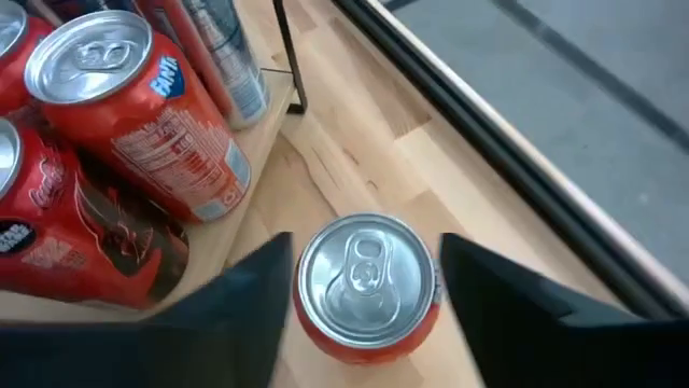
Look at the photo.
Question: In a Ken Burns effect going from the orange-red can at 367,279 to the red can at 111,79, does the view drift left or right?
Answer: Left

Question: If you average the pixel positions of the red can at 111,79 and the orange-red can at 367,279, is the result to the right or left of the red can at 111,79?
Answer: Right

